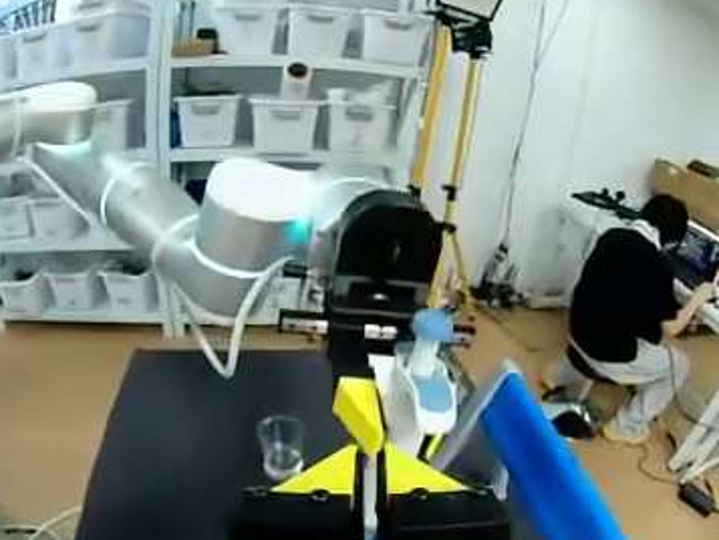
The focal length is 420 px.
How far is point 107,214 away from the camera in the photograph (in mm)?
472

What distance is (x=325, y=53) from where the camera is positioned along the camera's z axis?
5.485 feet

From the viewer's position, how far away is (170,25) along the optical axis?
1.437m

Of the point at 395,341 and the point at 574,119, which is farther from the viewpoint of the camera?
the point at 574,119

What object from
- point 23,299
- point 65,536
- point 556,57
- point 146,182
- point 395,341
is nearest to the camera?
point 395,341

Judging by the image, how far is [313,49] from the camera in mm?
1653

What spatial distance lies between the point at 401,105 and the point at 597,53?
148.9 centimetres

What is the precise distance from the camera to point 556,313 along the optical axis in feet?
8.923

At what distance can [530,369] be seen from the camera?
213.2 cm

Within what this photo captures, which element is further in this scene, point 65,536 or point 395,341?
point 65,536

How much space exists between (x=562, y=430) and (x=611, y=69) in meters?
2.372

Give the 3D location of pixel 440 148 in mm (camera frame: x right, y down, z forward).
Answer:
(463, -713, 2378)

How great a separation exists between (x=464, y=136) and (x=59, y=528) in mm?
2393

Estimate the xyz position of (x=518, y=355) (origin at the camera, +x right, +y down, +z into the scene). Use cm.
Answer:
(89.9, 47.7, 225.4)

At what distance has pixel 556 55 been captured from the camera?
2257 millimetres

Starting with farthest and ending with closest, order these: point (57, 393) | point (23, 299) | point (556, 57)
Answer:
point (556, 57)
point (23, 299)
point (57, 393)

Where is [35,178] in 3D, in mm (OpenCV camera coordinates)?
(-1925, -575, 1944)

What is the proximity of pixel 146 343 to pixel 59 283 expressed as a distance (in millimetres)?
592

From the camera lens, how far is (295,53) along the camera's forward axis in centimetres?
165.8

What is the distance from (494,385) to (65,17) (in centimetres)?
269.1

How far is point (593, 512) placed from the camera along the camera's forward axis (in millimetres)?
265

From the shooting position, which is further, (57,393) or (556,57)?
(556,57)

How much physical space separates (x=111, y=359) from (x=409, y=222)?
2063mm
